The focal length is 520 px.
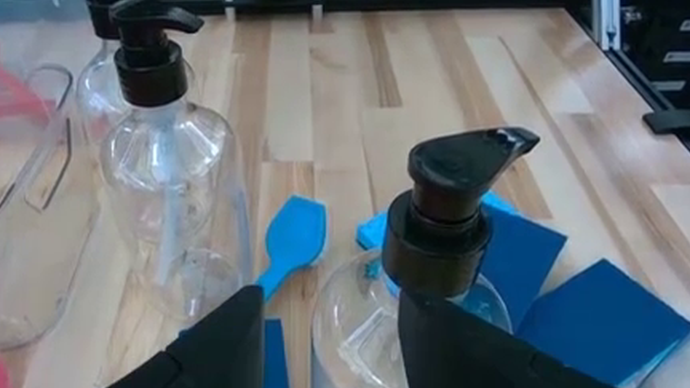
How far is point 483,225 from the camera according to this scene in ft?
0.500

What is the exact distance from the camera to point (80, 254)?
34.0 cm

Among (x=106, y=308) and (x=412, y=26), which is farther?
(x=412, y=26)

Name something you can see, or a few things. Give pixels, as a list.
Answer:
- black-capped bottle (441, 289)

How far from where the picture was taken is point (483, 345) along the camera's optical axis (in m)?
0.078

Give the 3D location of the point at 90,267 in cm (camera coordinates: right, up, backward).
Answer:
(-17.4, -5.0, -33.3)

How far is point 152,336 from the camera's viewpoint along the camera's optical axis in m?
0.298

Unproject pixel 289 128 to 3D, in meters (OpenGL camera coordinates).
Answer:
(-0.050, 0.058, -0.460)

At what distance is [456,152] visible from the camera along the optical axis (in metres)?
0.142

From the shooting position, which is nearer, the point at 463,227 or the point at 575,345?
the point at 463,227

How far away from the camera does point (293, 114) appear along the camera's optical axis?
18.69 inches

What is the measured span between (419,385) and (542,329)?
22.6 centimetres

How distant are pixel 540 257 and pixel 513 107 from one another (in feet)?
0.688

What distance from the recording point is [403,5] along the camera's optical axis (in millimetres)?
639

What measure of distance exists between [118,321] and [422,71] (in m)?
0.379

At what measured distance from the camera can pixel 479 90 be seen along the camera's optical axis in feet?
1.697

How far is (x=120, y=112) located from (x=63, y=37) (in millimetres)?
167

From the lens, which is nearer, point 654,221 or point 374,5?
point 654,221
